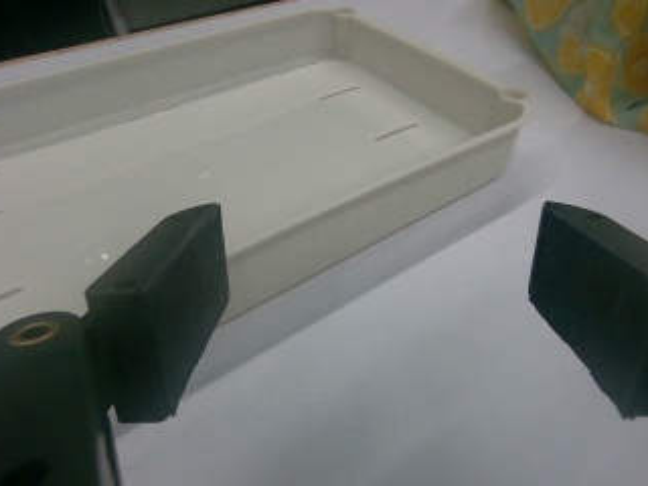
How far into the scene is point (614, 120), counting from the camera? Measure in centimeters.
27.9 cm
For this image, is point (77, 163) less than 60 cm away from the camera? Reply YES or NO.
YES
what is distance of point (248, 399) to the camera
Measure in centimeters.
16.1 cm
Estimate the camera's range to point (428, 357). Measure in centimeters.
17.0 cm
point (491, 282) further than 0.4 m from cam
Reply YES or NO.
NO
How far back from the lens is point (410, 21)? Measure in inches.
16.7 in
